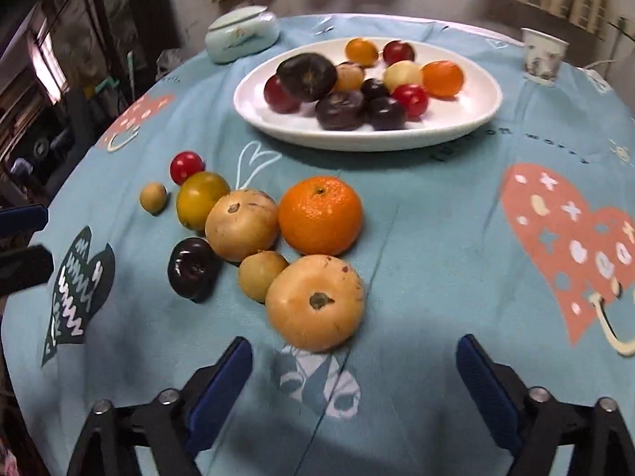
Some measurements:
point-to-point distance the mandarin at (319,212)–the paper cup at (544,70) = 39.1 centimeters
the tan fruit at (315,301) measured width = 4.3 centimeters
depth to the tan fruit at (315,301) = 11.4 centimeters
